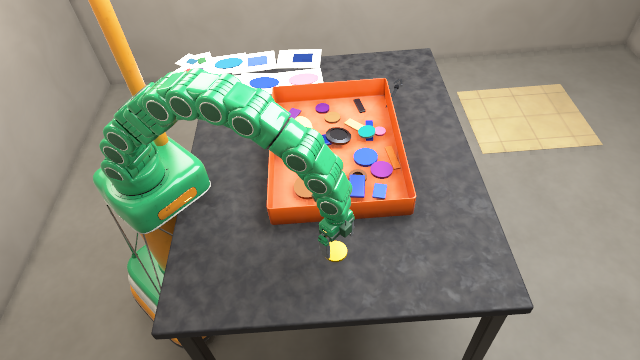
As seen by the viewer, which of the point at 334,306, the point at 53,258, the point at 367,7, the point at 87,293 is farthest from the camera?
the point at 367,7

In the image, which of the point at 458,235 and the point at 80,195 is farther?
the point at 80,195

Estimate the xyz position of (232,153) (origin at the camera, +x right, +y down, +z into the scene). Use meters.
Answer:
(-0.341, -0.103, 1.723)

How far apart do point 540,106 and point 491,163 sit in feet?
2.188

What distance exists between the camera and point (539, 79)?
10.258ft

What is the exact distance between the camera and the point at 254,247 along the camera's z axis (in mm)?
1420

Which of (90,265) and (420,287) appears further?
(90,265)

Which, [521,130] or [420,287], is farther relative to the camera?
[521,130]

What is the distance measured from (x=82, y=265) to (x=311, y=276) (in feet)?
5.102

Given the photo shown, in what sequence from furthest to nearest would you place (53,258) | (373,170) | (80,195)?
(80,195) > (53,258) > (373,170)

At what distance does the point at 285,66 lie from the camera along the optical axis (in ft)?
6.873

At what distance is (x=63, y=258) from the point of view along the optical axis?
2337 millimetres

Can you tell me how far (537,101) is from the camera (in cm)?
295.7

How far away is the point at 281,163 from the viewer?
5.459 ft

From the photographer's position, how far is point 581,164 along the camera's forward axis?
256.2cm

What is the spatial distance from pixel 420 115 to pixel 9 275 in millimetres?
2128

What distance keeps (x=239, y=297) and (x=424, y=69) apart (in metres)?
1.327

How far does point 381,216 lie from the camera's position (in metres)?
1.463

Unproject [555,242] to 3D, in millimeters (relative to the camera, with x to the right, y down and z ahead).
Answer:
(1184, 314, 2220)

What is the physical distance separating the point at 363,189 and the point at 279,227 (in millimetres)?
316

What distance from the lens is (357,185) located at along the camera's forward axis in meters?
1.534

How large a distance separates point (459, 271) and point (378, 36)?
2308 mm

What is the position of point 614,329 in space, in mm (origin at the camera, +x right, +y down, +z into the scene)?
(1273, 646, 1910)
